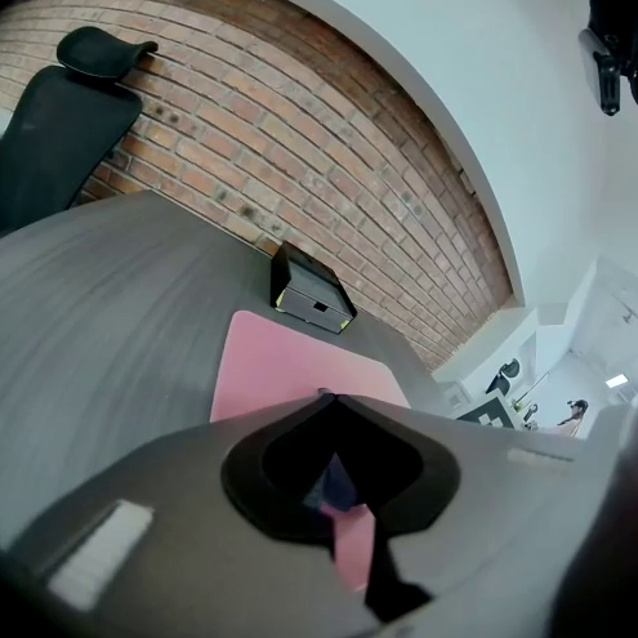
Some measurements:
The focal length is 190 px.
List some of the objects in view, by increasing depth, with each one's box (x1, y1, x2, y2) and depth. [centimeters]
1. pink mat: [210, 311, 409, 590], 27.4 cm
2. black box: [271, 242, 357, 334], 43.3 cm
3. black office chair: [486, 358, 521, 396], 142.9 cm

